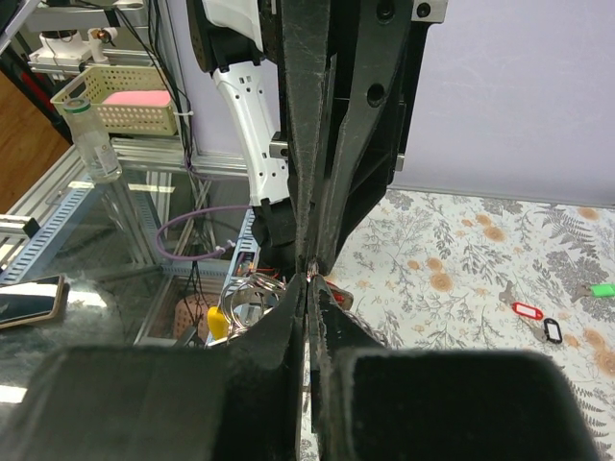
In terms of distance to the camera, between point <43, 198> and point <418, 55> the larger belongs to point <43, 198>.
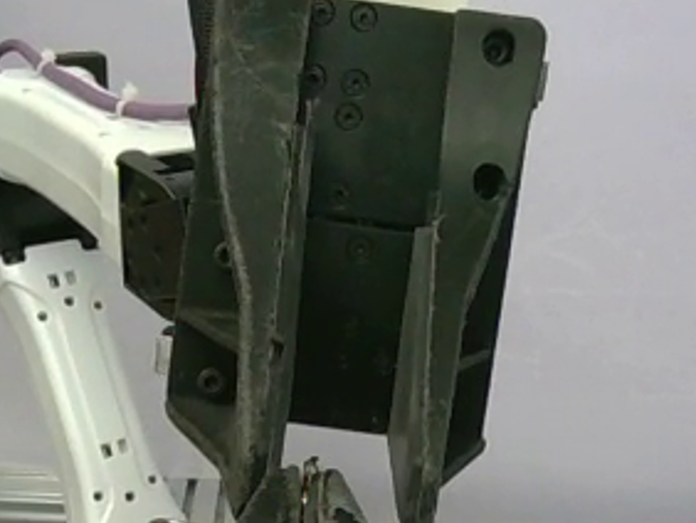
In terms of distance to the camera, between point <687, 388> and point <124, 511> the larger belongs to point <687, 388>.
